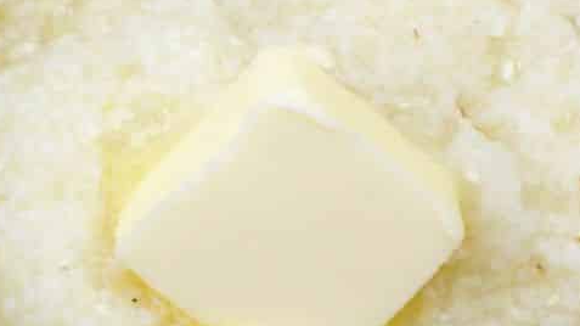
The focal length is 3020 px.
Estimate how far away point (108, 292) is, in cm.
39.8
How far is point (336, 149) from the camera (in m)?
0.381
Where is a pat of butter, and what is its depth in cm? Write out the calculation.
Position in the image: (290, 213)
Opposite edges: (122, 217), (457, 209)
Apparent span = √((457 − 122)² + (217 − 209)²) = 335 px
Real span ≈ 4.3 cm
Depth = focal length × real span / apparent span = 3020 × 4.3 / 335 = 38.8 cm
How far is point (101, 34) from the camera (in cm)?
41.1
